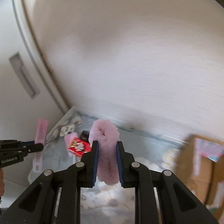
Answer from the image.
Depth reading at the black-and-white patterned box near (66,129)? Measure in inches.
16.8 inches.

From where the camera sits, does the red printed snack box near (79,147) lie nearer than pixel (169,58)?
no

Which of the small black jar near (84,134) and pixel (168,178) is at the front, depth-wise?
It looks like pixel (168,178) is nearer.

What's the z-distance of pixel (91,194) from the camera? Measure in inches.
Looks like 9.7 inches.

